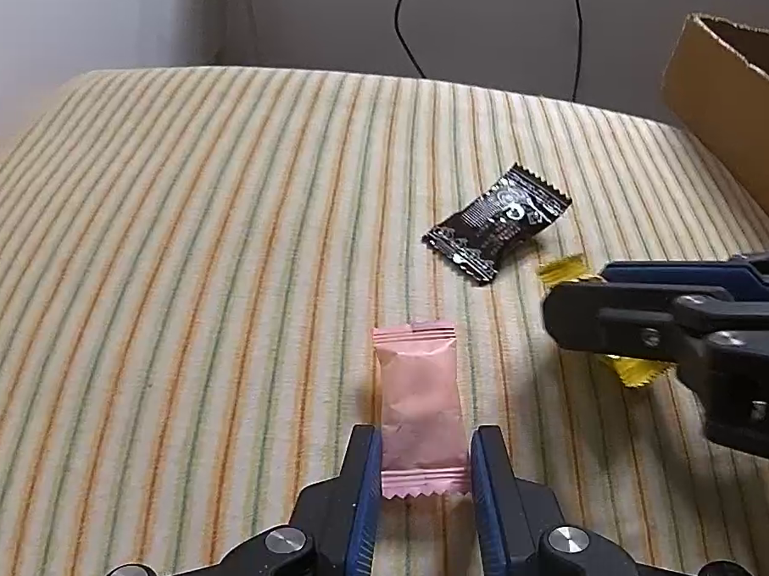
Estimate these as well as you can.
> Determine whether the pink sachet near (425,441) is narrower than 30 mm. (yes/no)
yes
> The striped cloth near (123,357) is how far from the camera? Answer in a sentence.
Seen from the camera, the striped cloth near (123,357) lies at a depth of 132 mm.
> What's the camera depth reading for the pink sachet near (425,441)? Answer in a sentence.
The pink sachet near (425,441) sits 123 mm from the camera.
